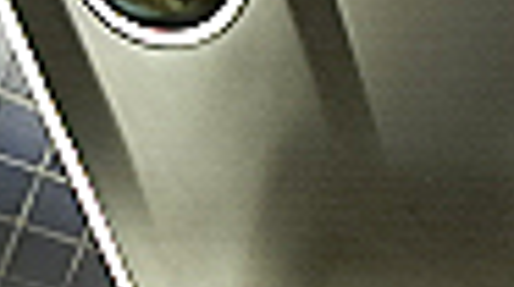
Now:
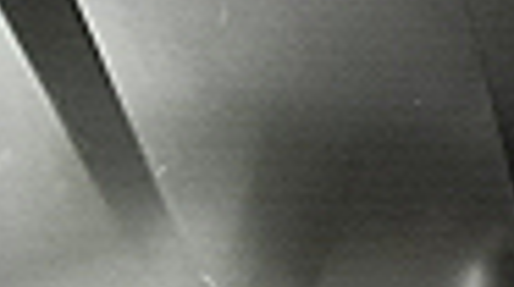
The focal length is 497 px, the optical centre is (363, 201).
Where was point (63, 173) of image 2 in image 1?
[305, 106]
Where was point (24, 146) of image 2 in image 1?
[277, 80]
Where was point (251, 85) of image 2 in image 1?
[462, 32]
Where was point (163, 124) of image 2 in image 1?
[387, 65]
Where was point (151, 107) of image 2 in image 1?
[379, 49]
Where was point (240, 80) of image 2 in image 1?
[453, 26]
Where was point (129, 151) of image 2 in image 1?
[359, 89]
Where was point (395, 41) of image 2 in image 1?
out of view
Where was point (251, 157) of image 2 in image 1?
[458, 98]
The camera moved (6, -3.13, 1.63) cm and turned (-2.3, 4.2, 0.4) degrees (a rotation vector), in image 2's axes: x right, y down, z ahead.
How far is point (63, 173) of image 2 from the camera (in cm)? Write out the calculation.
Same point in image 1: (305, 106)
Lens distortion: small
Corrected for the turn = (305, 106) rotated by (2.3, -4.2, -0.4) degrees = (266, 84)
Disparity in x = 266 - 63 = 203 px
Pixels from centre = 266 - 363 = -97 px
Depth = (focal length × move right - pixels from centre × move ahead) / disparity = (497 × 6 - (-97) × 1.63) / 203 = (2982 - (-158.11)) / 203 = 3140.11 / 203 = 15.5 cm
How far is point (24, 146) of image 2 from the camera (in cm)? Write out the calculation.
Same point in image 1: (277, 80)
Lens distortion: small
Corrected for the turn = (277, 80) rotated by (2.3, -4.2, -0.4) degrees = (237, 57)
Disparity in x = 237 - 24 = 213 px
Pixels from centre = 237 - 363 = -126 px
Depth = (focal length × move right - pixels from centre × move ahead) / disparity = (497 × 6 - (-126) × 1.63) / 213 = (2982 - (-205.38)) / 213 = 3187.38 / 213 = 15.0 cm
